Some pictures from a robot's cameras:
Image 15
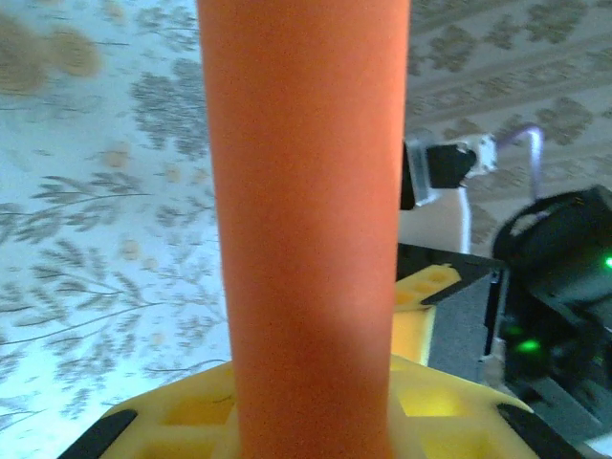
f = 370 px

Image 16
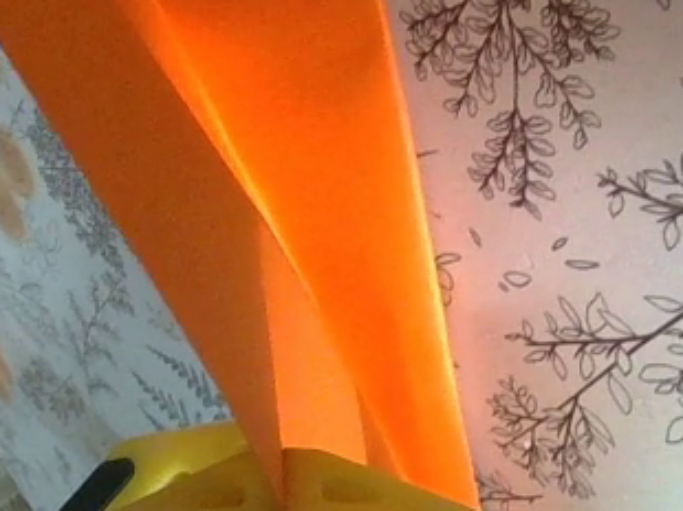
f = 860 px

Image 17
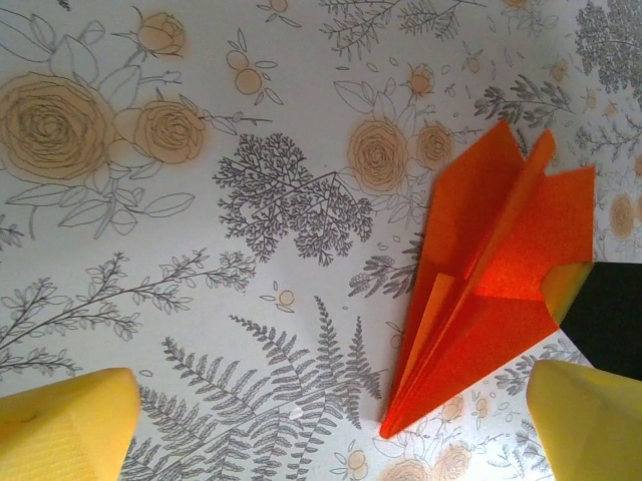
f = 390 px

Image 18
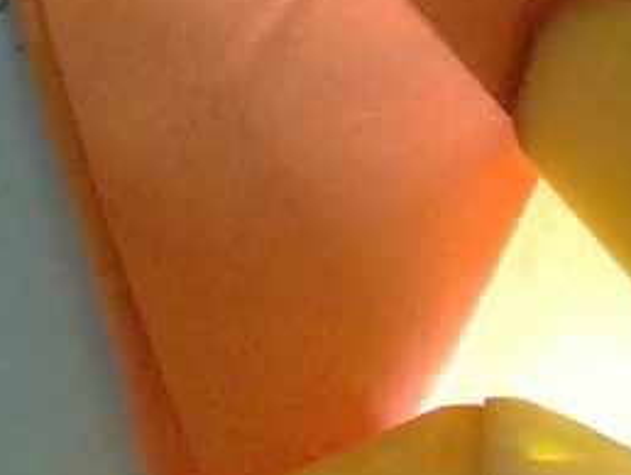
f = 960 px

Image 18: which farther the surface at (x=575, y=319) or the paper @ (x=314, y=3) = surface at (x=575, y=319)
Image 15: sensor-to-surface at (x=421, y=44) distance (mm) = 585
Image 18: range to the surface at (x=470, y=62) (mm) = 87
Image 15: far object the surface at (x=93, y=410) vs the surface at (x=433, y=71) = surface at (x=433, y=71)
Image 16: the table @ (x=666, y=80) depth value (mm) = 110
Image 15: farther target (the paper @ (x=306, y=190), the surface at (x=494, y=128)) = surface at (x=494, y=128)
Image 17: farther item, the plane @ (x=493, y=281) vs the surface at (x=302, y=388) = plane @ (x=493, y=281)
